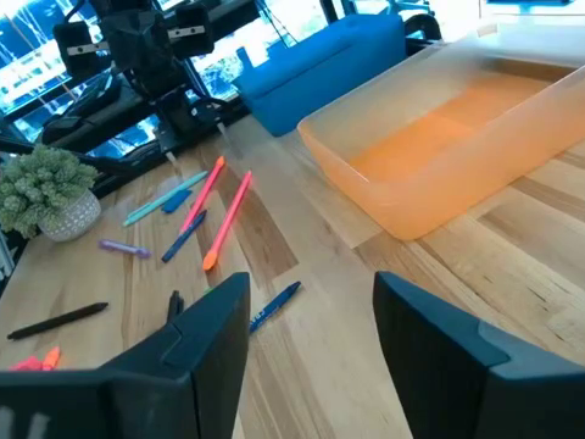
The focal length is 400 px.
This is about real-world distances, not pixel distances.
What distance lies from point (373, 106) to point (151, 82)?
1.294 feet

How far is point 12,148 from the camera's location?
63.1 centimetres

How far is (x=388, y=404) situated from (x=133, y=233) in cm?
43.2

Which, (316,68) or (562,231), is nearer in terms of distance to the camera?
(562,231)

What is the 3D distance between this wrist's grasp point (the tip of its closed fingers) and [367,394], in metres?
0.161

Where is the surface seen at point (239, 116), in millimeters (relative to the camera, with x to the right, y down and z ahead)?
(-102, -197, 753)

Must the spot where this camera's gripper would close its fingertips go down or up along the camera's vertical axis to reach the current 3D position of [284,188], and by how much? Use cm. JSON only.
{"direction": "up", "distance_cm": 5.6}

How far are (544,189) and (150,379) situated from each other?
343 millimetres

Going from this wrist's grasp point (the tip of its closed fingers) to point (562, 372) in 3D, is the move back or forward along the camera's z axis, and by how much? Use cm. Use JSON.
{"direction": "back", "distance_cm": 5.2}

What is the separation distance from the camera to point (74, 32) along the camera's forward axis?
47.3 cm

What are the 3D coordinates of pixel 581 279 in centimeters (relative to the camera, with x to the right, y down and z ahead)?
(17.5, 3.7, 24.2)

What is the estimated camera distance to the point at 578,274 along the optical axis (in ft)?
0.805

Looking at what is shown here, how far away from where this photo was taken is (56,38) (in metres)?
0.466

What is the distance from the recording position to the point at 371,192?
305mm

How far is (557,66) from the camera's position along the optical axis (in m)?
0.403

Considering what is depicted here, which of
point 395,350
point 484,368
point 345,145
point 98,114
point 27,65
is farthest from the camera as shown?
point 27,65

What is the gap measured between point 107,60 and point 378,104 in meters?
0.352

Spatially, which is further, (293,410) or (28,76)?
(28,76)

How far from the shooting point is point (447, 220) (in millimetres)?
322

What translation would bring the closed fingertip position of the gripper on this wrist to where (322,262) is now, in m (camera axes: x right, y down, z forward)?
(0.019, 0.019, 0.237)

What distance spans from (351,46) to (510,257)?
1.329 feet

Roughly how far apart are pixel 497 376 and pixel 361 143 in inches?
16.70

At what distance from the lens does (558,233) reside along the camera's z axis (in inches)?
10.77

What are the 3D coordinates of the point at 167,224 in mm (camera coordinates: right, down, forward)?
(-168, 7, 526)

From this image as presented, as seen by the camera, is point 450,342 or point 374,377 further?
point 374,377

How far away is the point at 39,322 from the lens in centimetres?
45.0

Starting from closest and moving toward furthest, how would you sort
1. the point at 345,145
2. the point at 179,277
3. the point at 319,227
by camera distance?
1. the point at 319,227
2. the point at 179,277
3. the point at 345,145
